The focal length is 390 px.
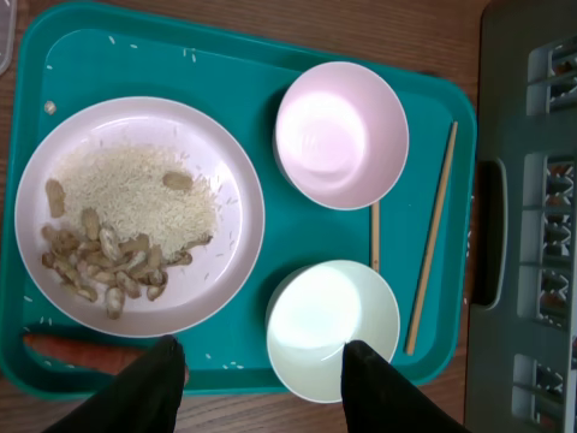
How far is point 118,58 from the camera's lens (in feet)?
0.99

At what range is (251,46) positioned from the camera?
12.83 inches

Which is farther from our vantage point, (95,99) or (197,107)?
(197,107)

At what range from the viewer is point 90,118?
284 mm

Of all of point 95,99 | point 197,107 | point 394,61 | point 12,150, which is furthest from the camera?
point 394,61

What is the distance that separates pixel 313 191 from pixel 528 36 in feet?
0.83

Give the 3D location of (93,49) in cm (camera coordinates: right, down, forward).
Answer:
(-15.3, -13.0, 29.5)

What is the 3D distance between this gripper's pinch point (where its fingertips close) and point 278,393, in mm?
297

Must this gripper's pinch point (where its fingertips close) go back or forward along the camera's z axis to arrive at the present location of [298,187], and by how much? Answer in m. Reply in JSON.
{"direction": "forward", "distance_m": 0.213}

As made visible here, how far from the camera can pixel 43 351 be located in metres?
0.28

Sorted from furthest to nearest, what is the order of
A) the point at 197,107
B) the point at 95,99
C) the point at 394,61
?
the point at 394,61 → the point at 197,107 → the point at 95,99

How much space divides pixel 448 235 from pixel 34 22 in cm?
41.0

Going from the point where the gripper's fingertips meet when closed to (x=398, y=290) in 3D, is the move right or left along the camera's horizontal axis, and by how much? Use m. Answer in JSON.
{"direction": "right", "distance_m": 0.116}

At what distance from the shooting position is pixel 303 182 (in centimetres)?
34.5

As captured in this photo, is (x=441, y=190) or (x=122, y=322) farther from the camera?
(x=441, y=190)

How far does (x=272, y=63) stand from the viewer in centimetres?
34.3

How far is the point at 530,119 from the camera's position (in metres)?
0.38

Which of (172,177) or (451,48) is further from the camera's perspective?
(451,48)

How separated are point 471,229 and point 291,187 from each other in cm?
21.1

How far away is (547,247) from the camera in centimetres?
36.1

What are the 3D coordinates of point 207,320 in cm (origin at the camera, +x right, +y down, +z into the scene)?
(-7.1, 9.0, 33.3)

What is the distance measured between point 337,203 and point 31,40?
26.2 centimetres

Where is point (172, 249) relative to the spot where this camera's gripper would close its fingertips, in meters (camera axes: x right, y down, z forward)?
(-0.086, -0.007, 0.213)

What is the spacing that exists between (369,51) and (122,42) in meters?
0.23

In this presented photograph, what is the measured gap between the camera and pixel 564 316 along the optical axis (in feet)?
1.13

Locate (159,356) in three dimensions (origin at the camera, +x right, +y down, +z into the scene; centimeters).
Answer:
(-2.7, 2.9, 7.8)

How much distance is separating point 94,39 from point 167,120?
84 millimetres
